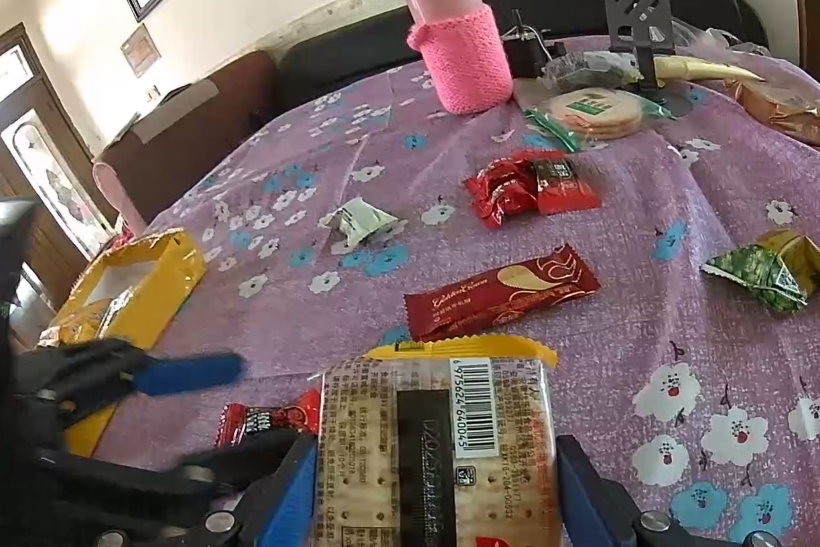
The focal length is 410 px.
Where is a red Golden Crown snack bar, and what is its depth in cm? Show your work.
Location: (499, 295)
Edges: (409, 324), (586, 267)
Apparent size = √((586 - 409)² + (324 - 267)²) = 186 px
Real size ≈ 8.5 cm
Distance = focal length · real size / apparent size = 410 · 8.5 / 186 = 18.7 cm
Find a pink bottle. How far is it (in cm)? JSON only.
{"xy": [455, 34], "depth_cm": 29.3}
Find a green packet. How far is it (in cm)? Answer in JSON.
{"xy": [783, 265], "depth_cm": 12.0}
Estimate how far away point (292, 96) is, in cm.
145.3
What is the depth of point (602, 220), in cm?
20.1
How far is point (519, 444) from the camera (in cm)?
10.7
